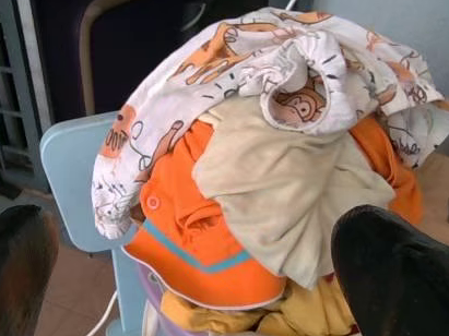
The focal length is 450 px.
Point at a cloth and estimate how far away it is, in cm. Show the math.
Location: (182, 241)
Endpoints: (156, 165), (226, 308)
Size in pixels = sqrt((226 - 156)**2 + (308 - 165)**2) = 159 px
True size ~ 13.5 cm
Depth = focal length * true size / size in pixels = 450 * 13.5 / 159 = 38.2 cm
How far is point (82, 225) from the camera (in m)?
0.58
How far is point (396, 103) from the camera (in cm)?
34.1
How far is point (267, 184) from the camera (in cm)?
31.2
